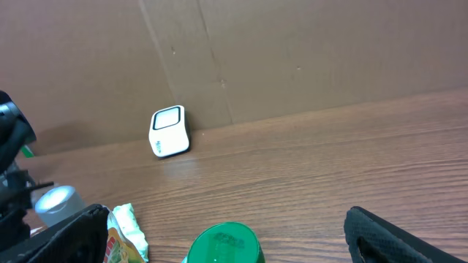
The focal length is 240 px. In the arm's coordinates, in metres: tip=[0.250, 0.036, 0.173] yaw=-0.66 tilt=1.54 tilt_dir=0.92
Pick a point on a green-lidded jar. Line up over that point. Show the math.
Green-lidded jar: pixel (227, 244)
Where the gripper would land: below the picture
Offset right in the picture ≈ -0.032 m
Offset up in the picture ≈ 0.074 m
Picture right, in the arm's axes = (cos(yaw), sin(yaw)) = (cos(-0.66), sin(-0.66)) = (0.790, -0.613)
Picture up, in the arm's axes = (-sin(yaw), cos(yaw)) = (0.613, 0.790)
Move = offset right · picture right + offset up · picture up = -0.032 · (0.790, -0.613) + 0.074 · (0.613, 0.790) = (0.020, 0.078) m
New position = tip + move = (0.250, 0.036) + (0.020, 0.078) = (0.270, 0.114) m
Length of the move = √(0.020² + 0.078²) = 0.081 m
Lined up to begin with (within 0.02 m)? 0.081 ≥ 0.02, so no
